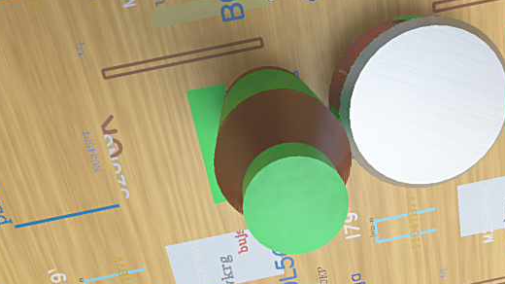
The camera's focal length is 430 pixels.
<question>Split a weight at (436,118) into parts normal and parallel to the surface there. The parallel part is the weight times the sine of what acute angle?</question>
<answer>0°.</answer>
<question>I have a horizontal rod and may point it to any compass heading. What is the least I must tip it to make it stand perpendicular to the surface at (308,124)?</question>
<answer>27°.</answer>
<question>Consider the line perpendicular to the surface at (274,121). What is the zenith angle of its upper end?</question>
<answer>63°.</answer>
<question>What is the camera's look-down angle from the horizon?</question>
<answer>73°.</answer>
